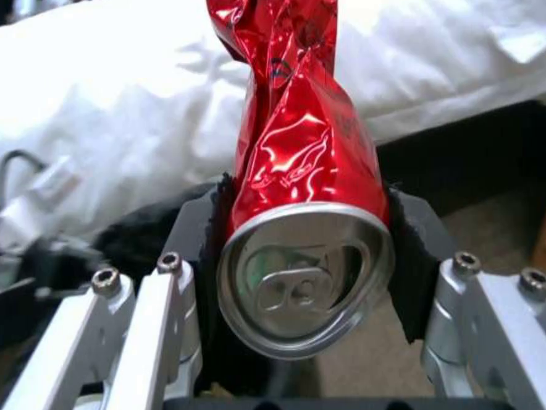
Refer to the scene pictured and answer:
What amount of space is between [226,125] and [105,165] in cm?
17.5

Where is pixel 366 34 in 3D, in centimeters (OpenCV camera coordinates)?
(15.0, -20.6, 48.1)

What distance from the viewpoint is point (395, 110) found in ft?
1.69

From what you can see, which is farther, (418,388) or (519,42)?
(418,388)

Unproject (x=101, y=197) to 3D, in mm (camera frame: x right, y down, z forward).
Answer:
(-244, -8, 425)

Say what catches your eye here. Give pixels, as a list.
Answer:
- crushed red can (296, 159)

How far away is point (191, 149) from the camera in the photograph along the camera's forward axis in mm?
447

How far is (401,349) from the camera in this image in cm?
67.7

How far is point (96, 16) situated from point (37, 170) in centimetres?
18.9

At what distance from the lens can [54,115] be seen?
0.39m

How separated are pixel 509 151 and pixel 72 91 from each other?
36.32 inches

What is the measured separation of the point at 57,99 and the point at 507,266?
40.01 inches

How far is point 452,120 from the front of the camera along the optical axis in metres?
0.55

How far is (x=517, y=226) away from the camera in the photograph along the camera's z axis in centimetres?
89.0

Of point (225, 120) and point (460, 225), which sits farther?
point (460, 225)

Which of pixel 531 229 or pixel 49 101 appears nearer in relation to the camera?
pixel 49 101

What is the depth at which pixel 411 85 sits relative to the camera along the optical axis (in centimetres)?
51.0

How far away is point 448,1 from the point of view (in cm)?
51.2
